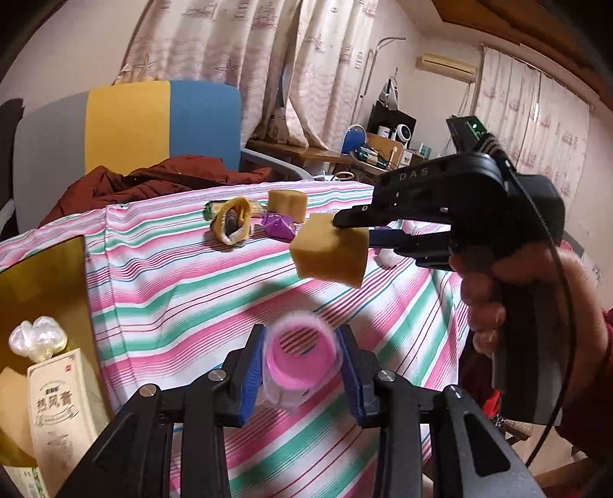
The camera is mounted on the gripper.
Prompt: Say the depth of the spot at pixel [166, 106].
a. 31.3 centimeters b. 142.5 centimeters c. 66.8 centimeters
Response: c. 66.8 centimeters

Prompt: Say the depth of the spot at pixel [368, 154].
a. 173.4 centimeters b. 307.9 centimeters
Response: a. 173.4 centimeters

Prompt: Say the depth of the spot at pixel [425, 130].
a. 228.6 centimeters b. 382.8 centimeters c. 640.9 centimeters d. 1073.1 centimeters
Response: a. 228.6 centimeters

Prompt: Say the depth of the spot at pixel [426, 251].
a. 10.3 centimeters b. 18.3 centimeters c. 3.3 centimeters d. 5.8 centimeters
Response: b. 18.3 centimeters

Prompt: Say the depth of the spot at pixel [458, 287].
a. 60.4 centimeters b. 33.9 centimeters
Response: b. 33.9 centimeters

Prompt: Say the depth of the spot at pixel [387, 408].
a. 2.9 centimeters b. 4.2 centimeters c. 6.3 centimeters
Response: c. 6.3 centimeters

